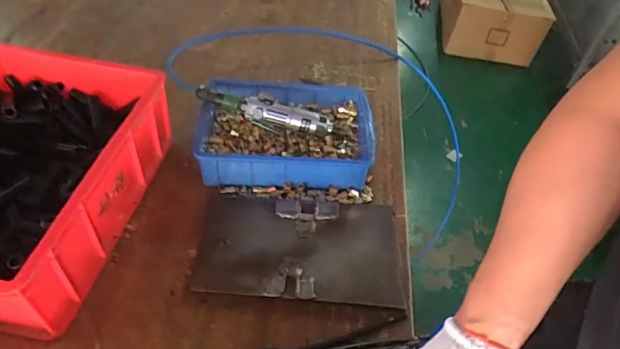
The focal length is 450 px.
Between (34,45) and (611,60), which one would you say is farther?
(34,45)

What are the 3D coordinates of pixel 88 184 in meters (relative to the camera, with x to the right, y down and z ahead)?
(-0.285, 0.013, 0.574)

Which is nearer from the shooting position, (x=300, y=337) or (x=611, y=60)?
(x=611, y=60)

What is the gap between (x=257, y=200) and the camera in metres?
0.739

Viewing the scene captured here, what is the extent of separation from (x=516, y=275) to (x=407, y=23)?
2589mm

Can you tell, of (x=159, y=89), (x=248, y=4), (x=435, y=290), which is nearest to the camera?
(x=159, y=89)

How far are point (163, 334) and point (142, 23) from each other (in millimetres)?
874

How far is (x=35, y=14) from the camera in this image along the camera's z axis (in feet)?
3.770

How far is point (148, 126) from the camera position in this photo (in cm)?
72.0

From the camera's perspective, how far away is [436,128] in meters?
2.085

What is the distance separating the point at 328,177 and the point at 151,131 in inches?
11.84

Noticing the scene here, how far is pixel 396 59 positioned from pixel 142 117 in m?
0.633

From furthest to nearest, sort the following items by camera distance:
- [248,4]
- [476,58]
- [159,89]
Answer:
[476,58]
[248,4]
[159,89]

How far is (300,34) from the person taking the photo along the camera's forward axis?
1055 millimetres

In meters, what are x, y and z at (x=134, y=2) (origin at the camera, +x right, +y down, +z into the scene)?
(-0.496, -0.488, 1.265)

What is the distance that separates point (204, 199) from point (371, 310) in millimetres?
325

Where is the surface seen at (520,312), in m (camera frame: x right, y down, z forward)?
(0.184, 0.121, 0.389)

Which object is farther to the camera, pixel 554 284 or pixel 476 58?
pixel 476 58

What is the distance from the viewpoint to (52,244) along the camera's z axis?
51.9cm

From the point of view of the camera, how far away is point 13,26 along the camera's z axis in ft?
3.780

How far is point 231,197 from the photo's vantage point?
73.7 centimetres

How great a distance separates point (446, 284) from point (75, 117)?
4.145ft

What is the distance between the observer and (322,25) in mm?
1230
